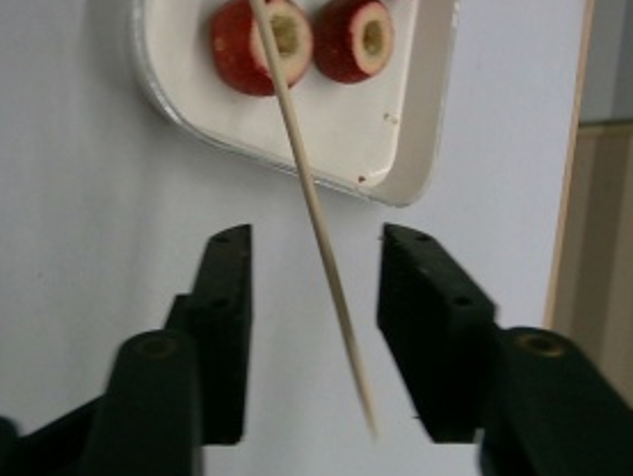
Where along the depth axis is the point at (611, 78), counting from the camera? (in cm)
141.7
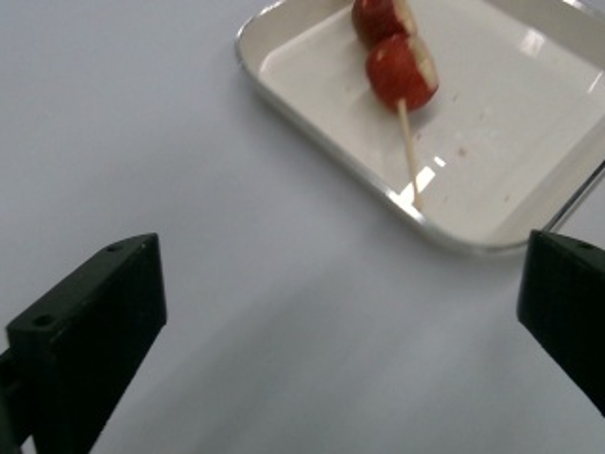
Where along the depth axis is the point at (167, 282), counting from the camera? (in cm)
14.6
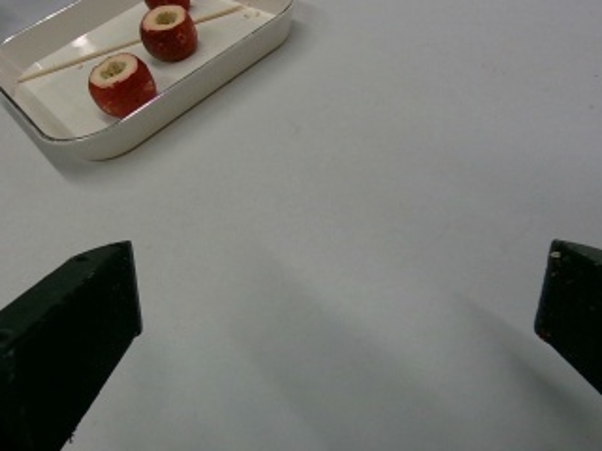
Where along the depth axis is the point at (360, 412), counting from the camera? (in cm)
10.5
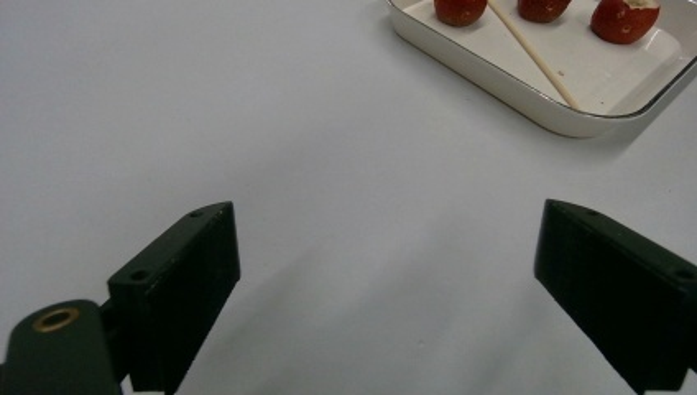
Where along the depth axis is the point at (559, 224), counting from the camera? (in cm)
8.4
